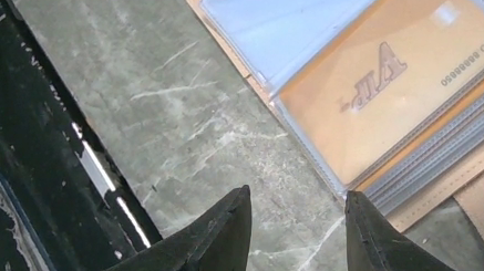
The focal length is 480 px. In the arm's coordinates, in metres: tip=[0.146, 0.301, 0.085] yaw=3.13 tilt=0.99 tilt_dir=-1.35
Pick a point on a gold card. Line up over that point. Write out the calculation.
Gold card: at (424, 42)
Going straight down, the gripper lands at: (357, 194)
Error right in the picture: about 0.034 m
Error up in the picture: about 0.061 m
Picture right, in the arm's axes = (cos(yaw), sin(yaw)) = (cos(3.13), sin(3.13)) = (-1.000, 0.012)
Picture up, in the arm's axes = (-sin(yaw), cos(yaw)) = (-0.012, -1.000)
Move = error right * picture right + error up * picture up = 0.034 * (-1.000, 0.012) + 0.061 * (-0.012, -1.000) = (-0.035, -0.061) m
Goal = tip + move = (0.146, 0.301) + (-0.035, -0.061) = (0.111, 0.240) m
Length of the move = sqrt((-0.035)^2 + (-0.061)^2) = 0.070 m
Lined up before the move (within 0.02 m)? 0.070 >= 0.02, so no
